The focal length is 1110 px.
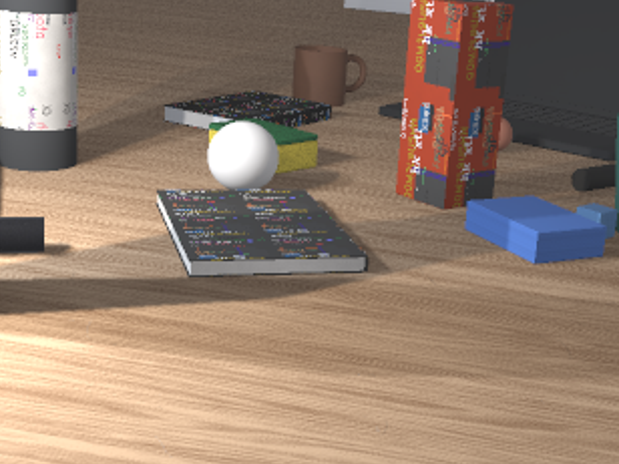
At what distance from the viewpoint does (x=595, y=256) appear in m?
0.92

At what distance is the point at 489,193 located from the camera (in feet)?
3.54

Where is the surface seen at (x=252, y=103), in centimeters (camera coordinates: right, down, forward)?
(-7.2, -16.3, 141.2)

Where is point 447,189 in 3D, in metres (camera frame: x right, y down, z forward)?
(0.130, -0.040, 1.038)

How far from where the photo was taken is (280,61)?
1933mm

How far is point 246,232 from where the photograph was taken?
2.924 ft

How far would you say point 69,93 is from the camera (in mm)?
1090

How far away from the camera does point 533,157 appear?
129.8 centimetres

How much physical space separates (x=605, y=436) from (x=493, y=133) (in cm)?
50.2

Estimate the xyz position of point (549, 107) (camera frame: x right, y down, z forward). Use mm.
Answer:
(346, -180, 1581)

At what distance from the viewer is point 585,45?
1583mm

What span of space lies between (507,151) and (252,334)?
26.85 inches

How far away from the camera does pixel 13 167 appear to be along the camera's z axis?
109.2 centimetres

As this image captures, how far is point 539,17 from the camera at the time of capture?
5.372 feet
